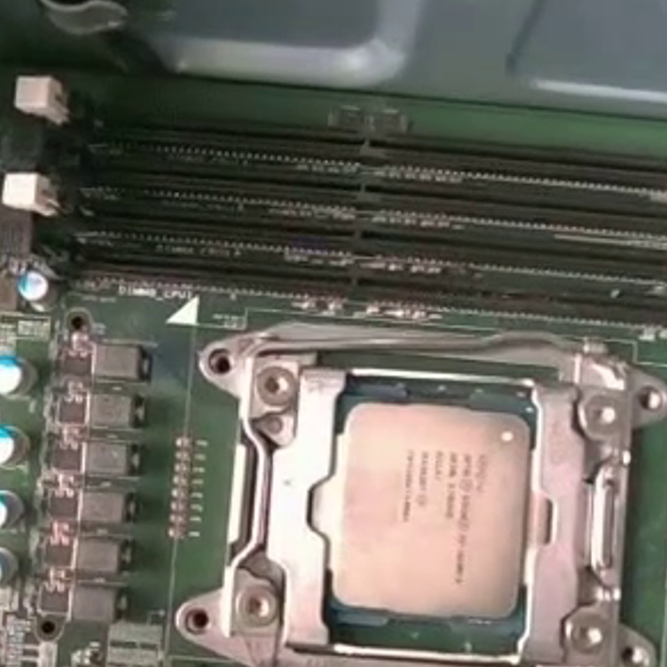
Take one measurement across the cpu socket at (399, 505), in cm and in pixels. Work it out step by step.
Actual span ≈ 8.4 cm
Edge pixels: (231, 494), (624, 522)
Span in pixels = sqrt((624 - 231)^2 + (522 - 494)^2) = 394 px
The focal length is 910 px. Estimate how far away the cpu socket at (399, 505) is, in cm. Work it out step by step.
Depth = focal length * actual span / span in pixels = 910 * 8.4 / 394 = 19.4 cm
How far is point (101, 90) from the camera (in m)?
0.20
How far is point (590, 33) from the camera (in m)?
0.17
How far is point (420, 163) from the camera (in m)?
0.20
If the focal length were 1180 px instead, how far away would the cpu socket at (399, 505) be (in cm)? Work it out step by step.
Depth = focal length * actual span / span in pixels = 1180 * 8.4 / 394 = 25.2 cm
